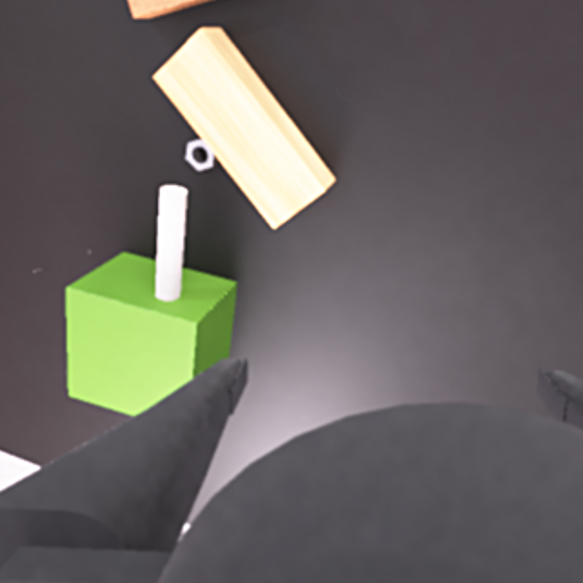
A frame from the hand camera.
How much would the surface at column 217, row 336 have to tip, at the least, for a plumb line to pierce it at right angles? ~90 degrees
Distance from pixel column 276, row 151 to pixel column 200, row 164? ~0.06 metres
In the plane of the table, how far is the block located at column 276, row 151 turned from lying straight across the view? ~49 degrees
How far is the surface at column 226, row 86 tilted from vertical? ~90 degrees
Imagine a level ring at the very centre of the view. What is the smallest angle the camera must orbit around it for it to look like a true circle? ~30 degrees
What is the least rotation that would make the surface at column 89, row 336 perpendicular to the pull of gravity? ~0 degrees
